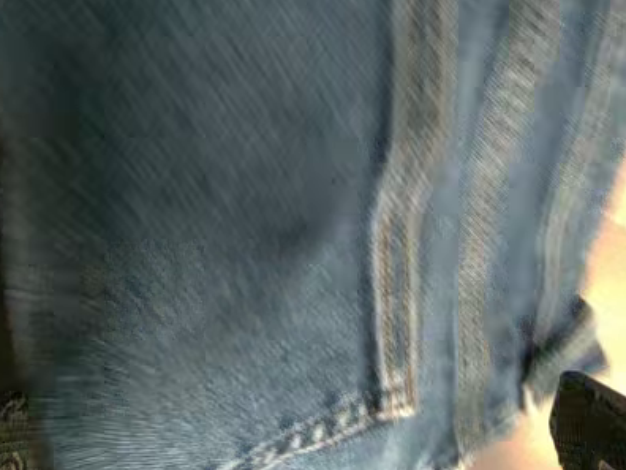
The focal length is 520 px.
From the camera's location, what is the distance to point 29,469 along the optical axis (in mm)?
87

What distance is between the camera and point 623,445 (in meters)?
0.076

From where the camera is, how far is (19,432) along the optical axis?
84mm

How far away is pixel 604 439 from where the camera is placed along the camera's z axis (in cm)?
8.1

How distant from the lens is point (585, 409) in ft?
0.281
